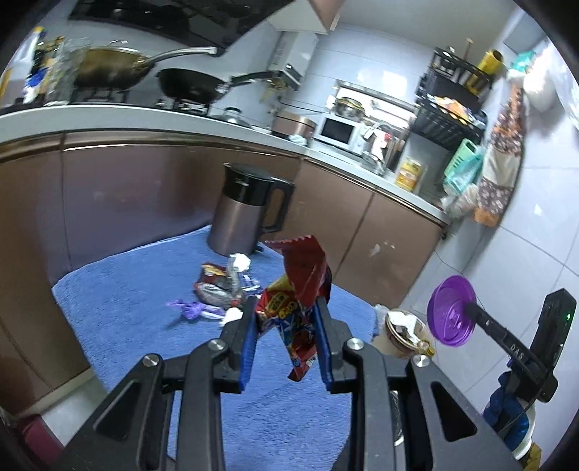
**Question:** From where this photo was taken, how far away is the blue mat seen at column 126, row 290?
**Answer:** 36.2 centimetres from the camera.

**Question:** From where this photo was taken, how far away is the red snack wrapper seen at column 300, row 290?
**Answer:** 11.6 centimetres from the camera.

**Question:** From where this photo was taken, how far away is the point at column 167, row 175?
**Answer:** 48.9 centimetres from the camera.

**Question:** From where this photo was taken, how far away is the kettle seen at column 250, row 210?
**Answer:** 57.6 centimetres from the camera.

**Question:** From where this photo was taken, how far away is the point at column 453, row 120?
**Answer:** 78.0 centimetres from the camera.

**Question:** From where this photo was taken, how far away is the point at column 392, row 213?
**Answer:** 110.1 centimetres from the camera.

